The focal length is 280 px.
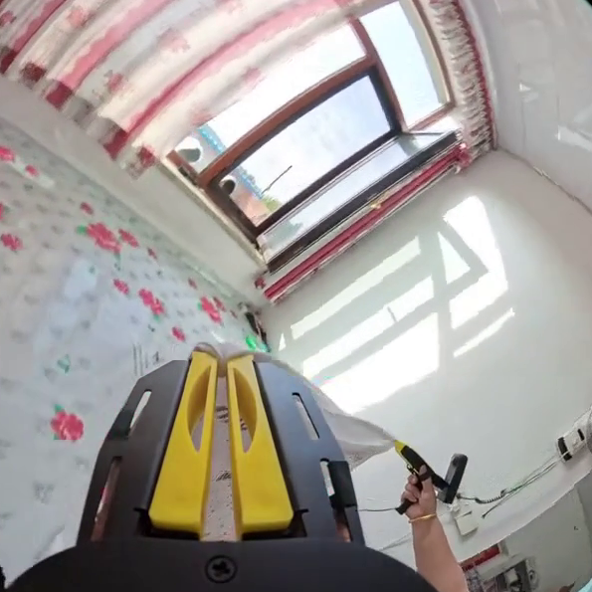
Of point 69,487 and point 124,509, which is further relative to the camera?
point 69,487

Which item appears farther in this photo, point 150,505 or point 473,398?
point 473,398

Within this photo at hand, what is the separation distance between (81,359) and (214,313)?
1.174 metres

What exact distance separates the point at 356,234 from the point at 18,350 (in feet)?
7.218

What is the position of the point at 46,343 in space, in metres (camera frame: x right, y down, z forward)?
(-0.651, 0.098, 0.532)

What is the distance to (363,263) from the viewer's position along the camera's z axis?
7.480 ft

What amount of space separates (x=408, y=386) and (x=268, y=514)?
5.990 ft

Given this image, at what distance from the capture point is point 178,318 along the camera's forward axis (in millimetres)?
1306

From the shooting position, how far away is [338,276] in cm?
233.0

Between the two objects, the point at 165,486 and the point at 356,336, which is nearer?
the point at 165,486

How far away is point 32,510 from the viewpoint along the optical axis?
0.246m

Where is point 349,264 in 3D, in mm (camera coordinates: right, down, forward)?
(444, -267, 2338)

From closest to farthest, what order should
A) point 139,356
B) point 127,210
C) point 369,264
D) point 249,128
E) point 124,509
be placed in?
point 124,509 → point 139,356 → point 127,210 → point 249,128 → point 369,264

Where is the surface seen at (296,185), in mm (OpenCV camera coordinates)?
(29, -912, 2282)

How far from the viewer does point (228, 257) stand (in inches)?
80.77

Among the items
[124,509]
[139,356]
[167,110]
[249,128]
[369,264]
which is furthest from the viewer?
[369,264]

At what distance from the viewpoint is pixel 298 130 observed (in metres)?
1.999

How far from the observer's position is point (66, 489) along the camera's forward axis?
1.125 feet

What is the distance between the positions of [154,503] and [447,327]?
6.491 feet

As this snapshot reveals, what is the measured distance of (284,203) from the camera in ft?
7.680

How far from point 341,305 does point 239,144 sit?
1376 millimetres

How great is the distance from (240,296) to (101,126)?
1.641 m

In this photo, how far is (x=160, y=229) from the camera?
170.5 cm
